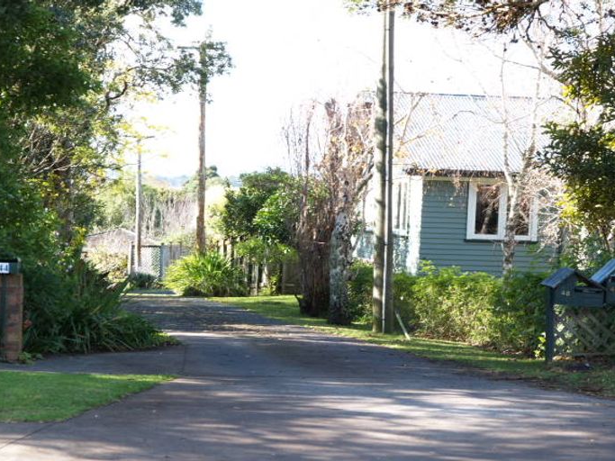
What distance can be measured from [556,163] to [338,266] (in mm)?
8979

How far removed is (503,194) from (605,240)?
41.7 ft

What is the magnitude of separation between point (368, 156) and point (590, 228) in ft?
36.2

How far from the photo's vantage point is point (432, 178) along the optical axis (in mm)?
27105

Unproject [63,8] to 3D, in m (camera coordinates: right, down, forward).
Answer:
(-4.26, -3.87, 17.30)

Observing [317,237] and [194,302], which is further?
[194,302]

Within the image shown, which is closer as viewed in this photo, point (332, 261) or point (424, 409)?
point (424, 409)

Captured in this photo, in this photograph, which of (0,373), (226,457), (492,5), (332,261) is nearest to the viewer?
(226,457)

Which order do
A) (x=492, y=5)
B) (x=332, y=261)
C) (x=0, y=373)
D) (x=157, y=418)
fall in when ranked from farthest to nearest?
(x=332, y=261)
(x=492, y=5)
(x=0, y=373)
(x=157, y=418)

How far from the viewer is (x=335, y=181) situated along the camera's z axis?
23084mm

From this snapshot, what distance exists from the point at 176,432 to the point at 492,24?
29.1 feet

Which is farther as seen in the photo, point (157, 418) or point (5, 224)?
point (5, 224)

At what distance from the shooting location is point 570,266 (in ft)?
49.1

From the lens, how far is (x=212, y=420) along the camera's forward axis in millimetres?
7990

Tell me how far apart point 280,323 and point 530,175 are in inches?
287

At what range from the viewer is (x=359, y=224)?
92.6ft

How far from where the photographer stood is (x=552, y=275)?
548 inches

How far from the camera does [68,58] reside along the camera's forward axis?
1400 centimetres

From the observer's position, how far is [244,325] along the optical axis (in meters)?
20.3

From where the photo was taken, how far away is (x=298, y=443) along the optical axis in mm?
7187

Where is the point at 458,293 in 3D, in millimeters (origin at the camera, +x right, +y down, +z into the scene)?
(2728, 1129, 17943)

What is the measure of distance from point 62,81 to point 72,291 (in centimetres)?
311

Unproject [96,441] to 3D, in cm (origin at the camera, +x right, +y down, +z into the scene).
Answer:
(-149, 150, 704)
